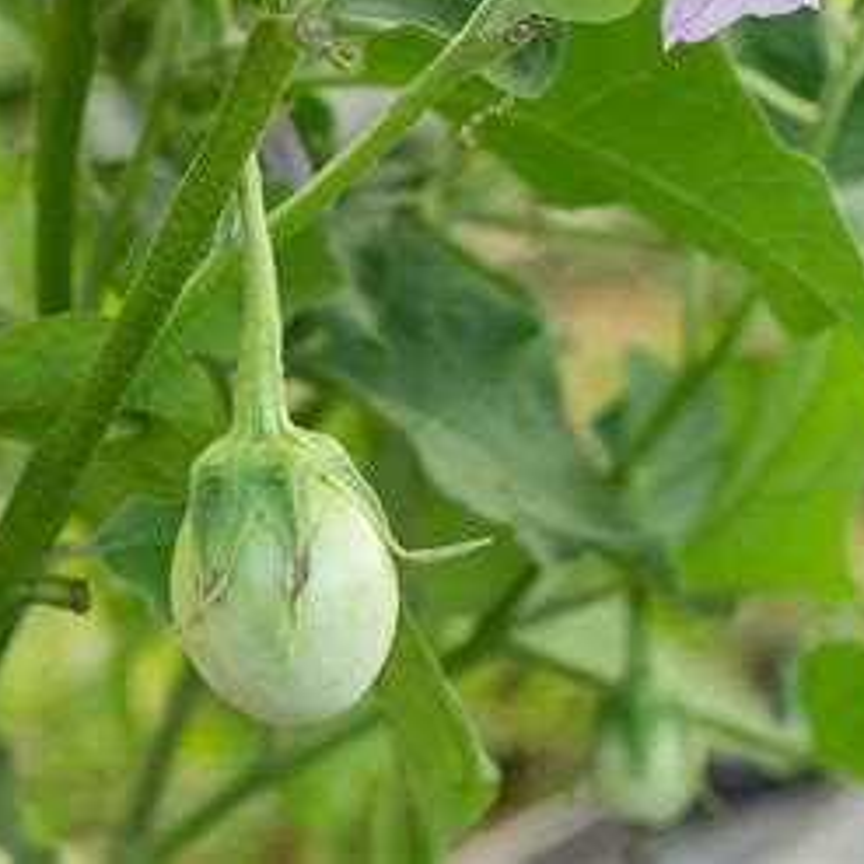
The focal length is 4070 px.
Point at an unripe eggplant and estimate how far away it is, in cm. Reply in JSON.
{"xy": [281, 540], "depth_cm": 55.7}
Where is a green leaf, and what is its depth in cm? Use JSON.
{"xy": [697, 173], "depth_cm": 68.6}
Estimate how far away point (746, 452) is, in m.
0.880
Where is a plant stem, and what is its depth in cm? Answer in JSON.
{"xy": [362, 148], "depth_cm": 56.3}
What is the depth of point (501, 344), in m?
0.784
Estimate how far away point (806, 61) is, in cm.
81.5
